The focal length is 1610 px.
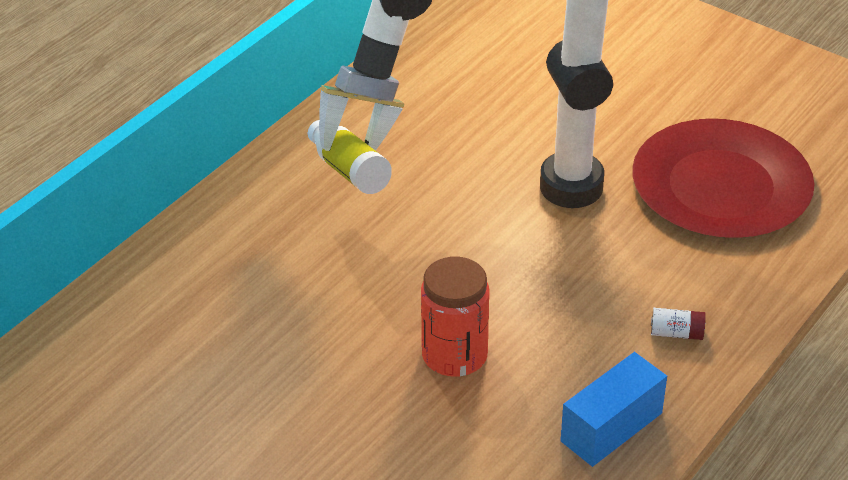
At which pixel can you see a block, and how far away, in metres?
[613, 408], 1.751 metres

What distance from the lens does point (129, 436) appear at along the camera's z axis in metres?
1.81

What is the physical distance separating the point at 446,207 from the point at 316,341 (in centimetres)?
28.1

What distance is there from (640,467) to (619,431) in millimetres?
46

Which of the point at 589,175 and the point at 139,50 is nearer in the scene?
the point at 589,175

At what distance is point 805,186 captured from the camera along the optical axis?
2.08m

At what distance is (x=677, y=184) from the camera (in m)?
2.10

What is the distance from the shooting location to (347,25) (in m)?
2.26

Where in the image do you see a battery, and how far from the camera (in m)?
(678, 323), 1.890 m

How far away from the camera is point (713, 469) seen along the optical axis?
9.037ft

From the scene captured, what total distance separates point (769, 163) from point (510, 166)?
34.1 centimetres

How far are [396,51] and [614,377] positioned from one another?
463 millimetres

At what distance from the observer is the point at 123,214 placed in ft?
6.62

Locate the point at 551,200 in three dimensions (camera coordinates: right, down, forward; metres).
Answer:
(0.164, -0.051, 2.079)

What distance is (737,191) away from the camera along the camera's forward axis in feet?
6.87

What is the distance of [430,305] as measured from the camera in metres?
1.80

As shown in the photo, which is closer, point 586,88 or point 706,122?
point 586,88

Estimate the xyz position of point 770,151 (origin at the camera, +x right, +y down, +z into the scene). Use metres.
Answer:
(0.459, -0.117, 2.139)

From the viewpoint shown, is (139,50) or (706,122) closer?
(706,122)
